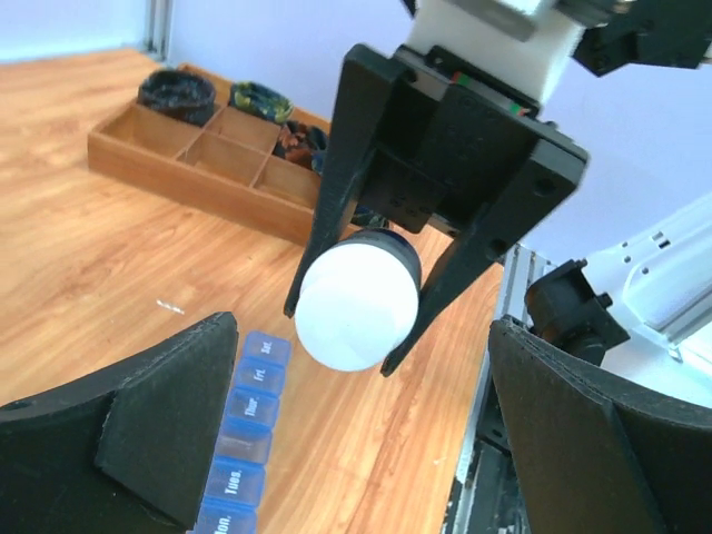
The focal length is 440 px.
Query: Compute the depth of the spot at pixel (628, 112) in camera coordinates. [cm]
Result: 59.0 cm.
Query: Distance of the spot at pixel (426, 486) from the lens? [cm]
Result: 36.2 cm.
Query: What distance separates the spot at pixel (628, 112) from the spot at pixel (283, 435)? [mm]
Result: 603 mm.
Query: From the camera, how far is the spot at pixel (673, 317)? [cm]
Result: 68.9 cm.
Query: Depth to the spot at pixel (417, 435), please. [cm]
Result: 39.5 cm.
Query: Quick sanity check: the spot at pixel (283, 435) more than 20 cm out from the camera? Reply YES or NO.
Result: YES.
